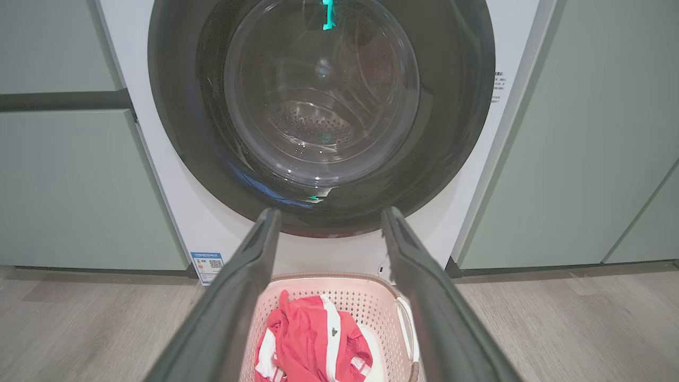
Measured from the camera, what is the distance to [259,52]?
0.39m

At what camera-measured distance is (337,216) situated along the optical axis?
0.49m

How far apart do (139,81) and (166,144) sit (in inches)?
4.13

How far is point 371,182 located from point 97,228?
591mm

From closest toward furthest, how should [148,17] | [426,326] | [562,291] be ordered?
1. [426,326]
2. [148,17]
3. [562,291]

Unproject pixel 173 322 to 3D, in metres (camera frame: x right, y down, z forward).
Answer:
(-0.391, 0.334, 0.614)

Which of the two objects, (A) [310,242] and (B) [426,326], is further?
(A) [310,242]

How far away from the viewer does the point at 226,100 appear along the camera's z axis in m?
0.42

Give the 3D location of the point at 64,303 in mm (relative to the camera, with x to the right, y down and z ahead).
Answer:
(-710, 314, 646)

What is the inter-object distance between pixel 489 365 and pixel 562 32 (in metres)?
0.51

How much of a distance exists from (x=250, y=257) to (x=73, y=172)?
609 mm

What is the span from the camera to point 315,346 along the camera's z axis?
46.8 centimetres

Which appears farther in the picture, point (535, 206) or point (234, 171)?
point (535, 206)

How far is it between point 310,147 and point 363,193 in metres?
0.13

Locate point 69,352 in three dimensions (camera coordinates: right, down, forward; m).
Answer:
(-0.594, 0.377, 0.542)

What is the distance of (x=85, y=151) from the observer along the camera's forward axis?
44.9cm

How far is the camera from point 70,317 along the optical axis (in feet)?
2.02

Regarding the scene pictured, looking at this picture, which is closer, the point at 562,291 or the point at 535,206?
the point at 535,206

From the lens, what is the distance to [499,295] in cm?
68.6

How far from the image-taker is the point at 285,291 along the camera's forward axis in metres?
0.55

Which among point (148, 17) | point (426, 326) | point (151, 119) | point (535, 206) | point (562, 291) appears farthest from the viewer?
point (562, 291)

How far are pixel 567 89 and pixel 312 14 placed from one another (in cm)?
42.5

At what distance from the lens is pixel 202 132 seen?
41.8 cm
